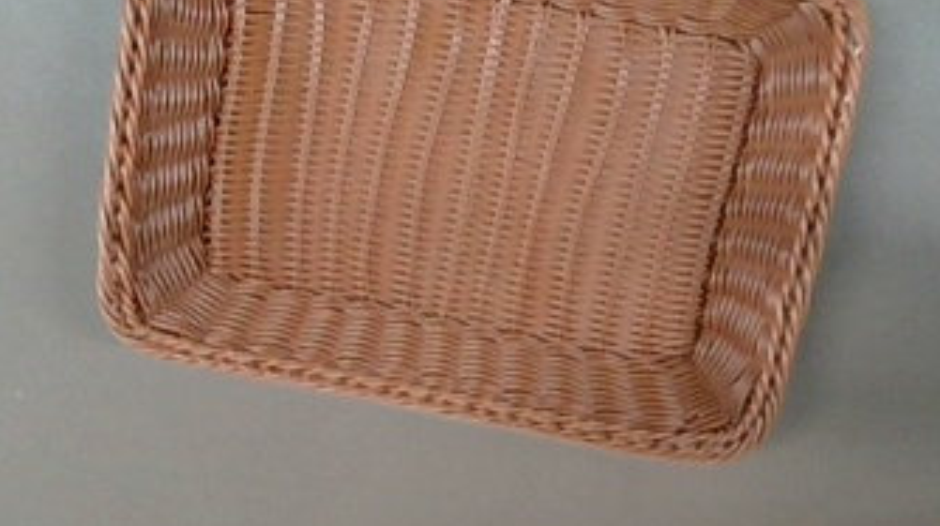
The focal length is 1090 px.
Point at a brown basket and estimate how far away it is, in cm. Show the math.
Position in the image: (460, 153)
Edge pixels: (120, 85), (823, 226)
Size in pixels = √((823 − 120)² + (226 − 85)²) = 717 px
True size ≈ 34.2 cm
Distance = focal length × true size ÷ size in pixels = 1090 × 34.2 ÷ 717 = 52.0 cm
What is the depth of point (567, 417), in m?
0.552
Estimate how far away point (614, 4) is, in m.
0.548
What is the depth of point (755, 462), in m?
0.613
